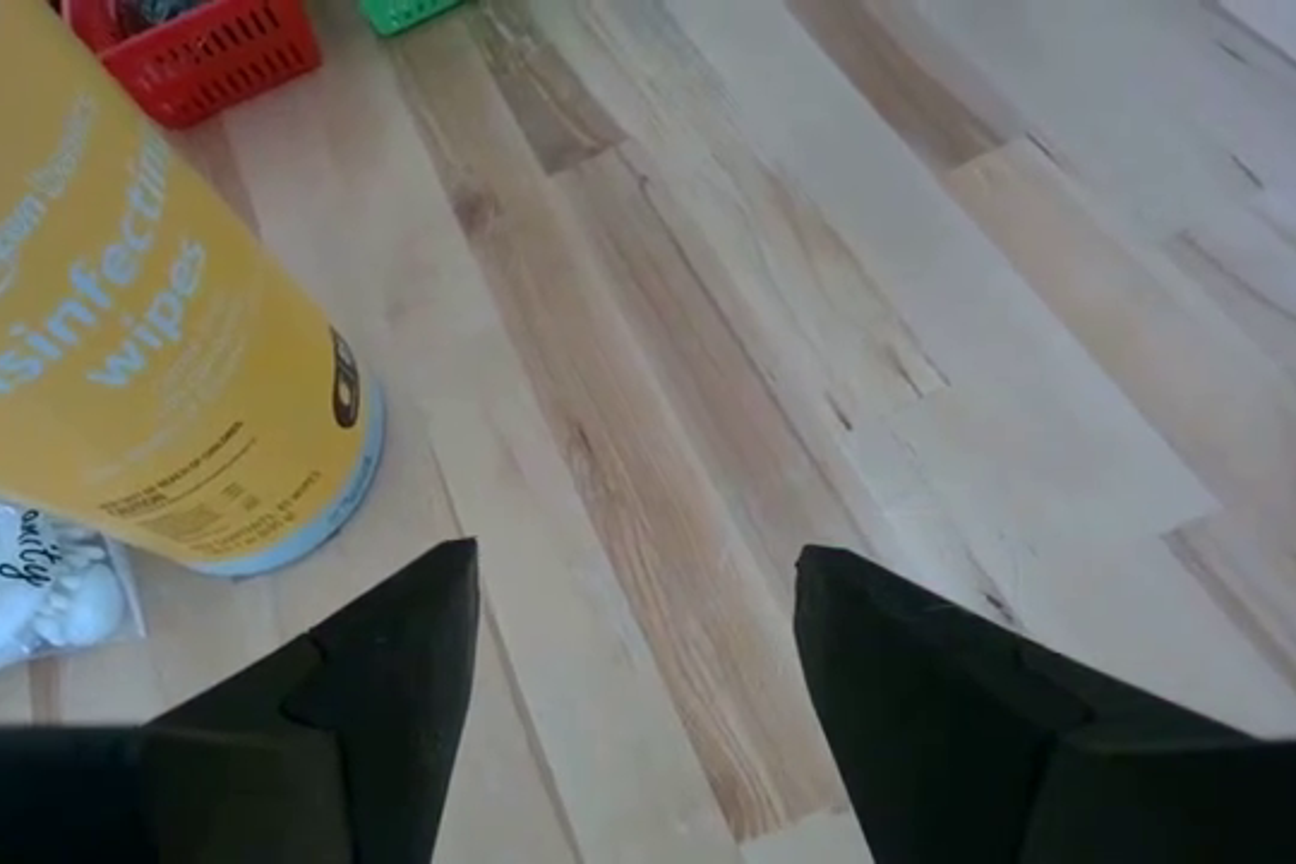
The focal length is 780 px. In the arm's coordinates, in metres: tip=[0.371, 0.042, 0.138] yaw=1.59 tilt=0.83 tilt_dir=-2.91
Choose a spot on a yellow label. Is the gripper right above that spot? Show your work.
Yellow label: pixel (63, 339)
Where the gripper would land: (704, 701)
Error right in the image ≈ -0.126 m
Error up in the image ≈ 0.061 m
Image right, in the arm's axes = (cos(yaw), sin(yaw)) = (cos(1.59), sin(1.59)) = (-0.019, 1.000)
Image up, in the arm's axes = (-sin(yaw), cos(yaw)) = (-1.000, -0.019)
Move = error right × image right + error up × image up = -0.126 × (-0.019, 1.000) + 0.061 × (-1.000, -0.019) = (-0.059, -0.127) m
Goal = tip + move = (0.371, 0.042) + (-0.059, -0.127) = (0.312, -0.085) m
Length of the move = √((-0.059)² + (-0.127)²) = 0.140 m
Lined up (within 0.02 m)? 0.140 ≥ 0.02, so no
